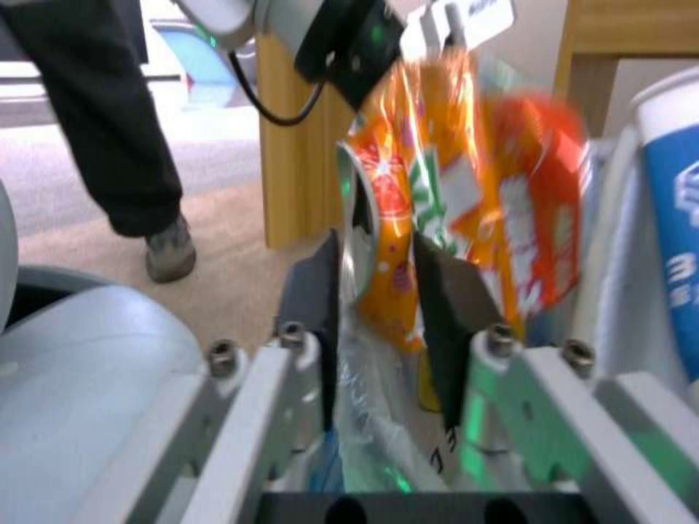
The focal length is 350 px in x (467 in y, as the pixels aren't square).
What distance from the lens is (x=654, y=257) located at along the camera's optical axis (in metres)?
0.19

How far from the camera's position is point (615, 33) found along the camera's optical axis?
1.442ft

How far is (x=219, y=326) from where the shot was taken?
754 mm

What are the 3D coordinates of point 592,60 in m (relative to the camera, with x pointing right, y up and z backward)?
(0.326, 0.205, -0.472)

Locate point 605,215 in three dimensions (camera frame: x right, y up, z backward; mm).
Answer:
(148, 21, -204)

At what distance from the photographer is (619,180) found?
0.20 metres

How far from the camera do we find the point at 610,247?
0.20 metres

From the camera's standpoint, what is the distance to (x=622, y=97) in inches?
36.40

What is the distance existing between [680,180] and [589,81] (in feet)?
1.33

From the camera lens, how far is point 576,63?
0.47 meters

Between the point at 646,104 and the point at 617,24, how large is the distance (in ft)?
1.12

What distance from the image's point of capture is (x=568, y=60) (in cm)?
46.3

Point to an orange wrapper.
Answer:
(467, 210)

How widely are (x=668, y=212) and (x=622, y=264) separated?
0.03m
